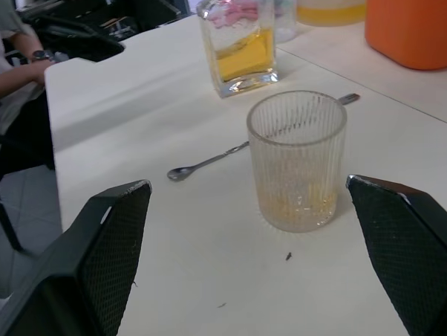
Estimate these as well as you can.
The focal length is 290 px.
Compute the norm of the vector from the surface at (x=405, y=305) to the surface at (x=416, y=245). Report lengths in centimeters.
about 1.7cm

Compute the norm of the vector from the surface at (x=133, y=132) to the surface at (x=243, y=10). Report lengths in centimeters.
about 20.6cm

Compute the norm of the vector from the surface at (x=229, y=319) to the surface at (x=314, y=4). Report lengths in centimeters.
about 53.4cm

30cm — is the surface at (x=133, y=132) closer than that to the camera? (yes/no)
no

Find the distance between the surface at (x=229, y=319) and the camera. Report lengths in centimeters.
about 20.0cm

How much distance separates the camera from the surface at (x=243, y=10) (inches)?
about 14.0in

